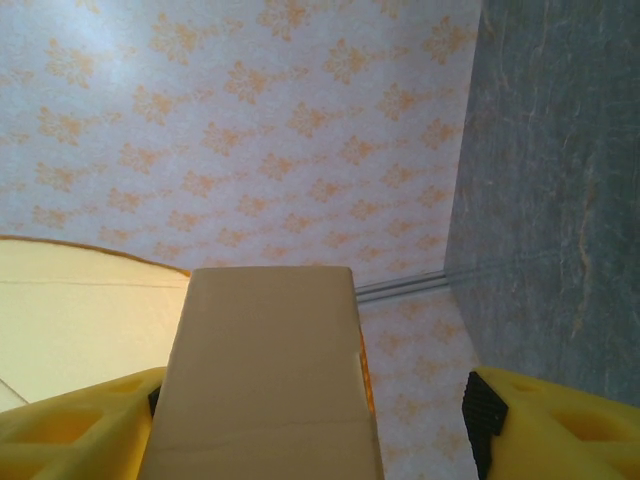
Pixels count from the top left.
What's the depth of the spot at (x=622, y=101) in this frame, in millimeters?
about 266 millimetres
Which is further into the scene, the paper box at pixel (x=266, y=370) or the spot at (x=108, y=182)?
the spot at (x=108, y=182)
Straight-line distance, the paper box at pixel (x=266, y=370) to the spot at (x=507, y=167), in millimeters?
about 454 millimetres
